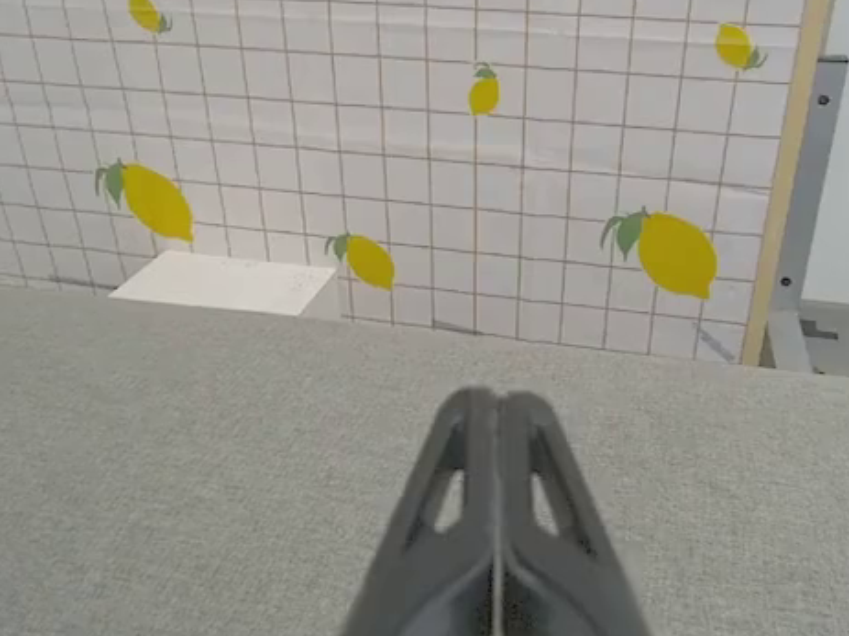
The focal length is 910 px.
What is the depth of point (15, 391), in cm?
41.3
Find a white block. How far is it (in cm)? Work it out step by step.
Location: (272, 283)
Endpoints: (136, 273), (339, 293)
Apparent size = √((339 − 136)² + (293 − 273)²) = 204 px
Actual size ≈ 23.9 cm
Distance from the camera = focal length × actual size ÷ apparent size = 910 × 23.9 ÷ 204 = 106.6 cm
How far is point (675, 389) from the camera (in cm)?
43.3
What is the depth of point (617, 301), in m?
0.973
